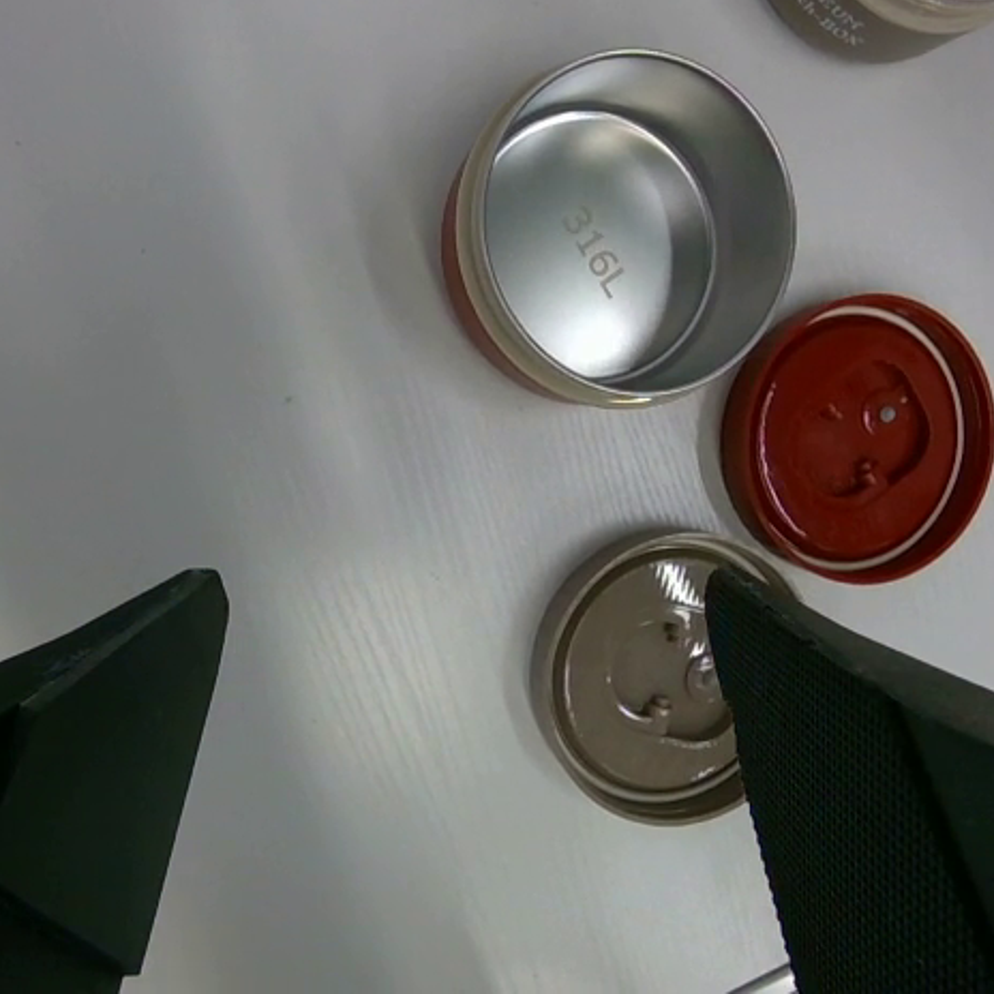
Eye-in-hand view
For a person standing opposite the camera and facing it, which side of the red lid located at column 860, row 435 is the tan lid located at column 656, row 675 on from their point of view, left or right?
Right

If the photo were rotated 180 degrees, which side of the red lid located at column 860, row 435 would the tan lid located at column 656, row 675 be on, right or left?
Right

